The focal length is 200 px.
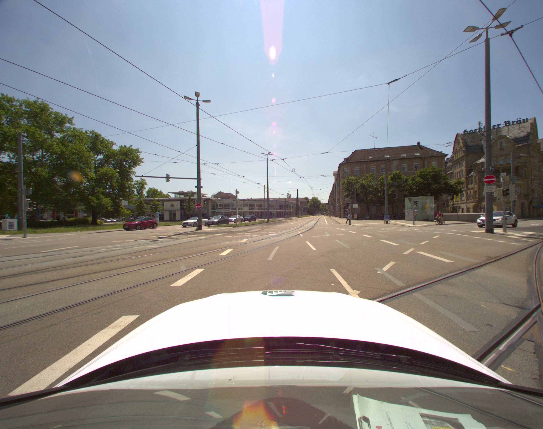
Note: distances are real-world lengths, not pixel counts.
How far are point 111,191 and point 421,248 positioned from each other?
52424 mm

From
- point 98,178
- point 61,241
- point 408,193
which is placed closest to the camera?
point 61,241

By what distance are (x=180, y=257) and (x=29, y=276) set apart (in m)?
3.62

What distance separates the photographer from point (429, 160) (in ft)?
169

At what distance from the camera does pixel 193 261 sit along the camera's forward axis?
675cm

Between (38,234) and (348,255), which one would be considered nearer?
(348,255)

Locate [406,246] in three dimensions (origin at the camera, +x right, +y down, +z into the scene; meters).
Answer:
(5.79, 1.44, 8.94)

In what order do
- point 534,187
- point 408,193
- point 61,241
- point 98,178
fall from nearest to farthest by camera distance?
point 61,241
point 98,178
point 408,193
point 534,187

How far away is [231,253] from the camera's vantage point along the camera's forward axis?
818cm

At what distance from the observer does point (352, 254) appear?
720cm

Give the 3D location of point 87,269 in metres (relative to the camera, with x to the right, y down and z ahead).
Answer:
(-5.50, 1.62, 5.96)

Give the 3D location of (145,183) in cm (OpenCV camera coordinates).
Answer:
(-2925, -662, 4583)

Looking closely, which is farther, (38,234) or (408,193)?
(408,193)

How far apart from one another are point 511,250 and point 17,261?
60.7 ft

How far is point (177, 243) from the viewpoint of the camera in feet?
36.9

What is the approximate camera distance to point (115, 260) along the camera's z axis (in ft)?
23.3

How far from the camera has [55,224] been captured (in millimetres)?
35379

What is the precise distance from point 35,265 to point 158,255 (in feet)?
11.2

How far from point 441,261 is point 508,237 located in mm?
10378

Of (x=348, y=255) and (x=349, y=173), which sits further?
(x=349, y=173)

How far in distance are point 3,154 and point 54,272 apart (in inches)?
1774

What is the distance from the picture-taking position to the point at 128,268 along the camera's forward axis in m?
5.95

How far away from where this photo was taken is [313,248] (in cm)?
850
